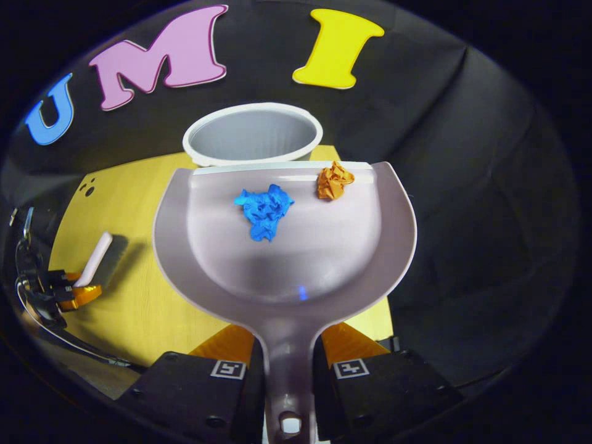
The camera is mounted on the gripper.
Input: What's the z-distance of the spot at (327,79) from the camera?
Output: approximately 33.9 cm
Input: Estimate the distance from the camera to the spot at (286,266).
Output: approximately 15.6 cm
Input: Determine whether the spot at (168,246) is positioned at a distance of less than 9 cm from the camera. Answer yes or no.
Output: no
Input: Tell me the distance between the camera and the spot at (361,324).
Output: approximately 34.5 cm
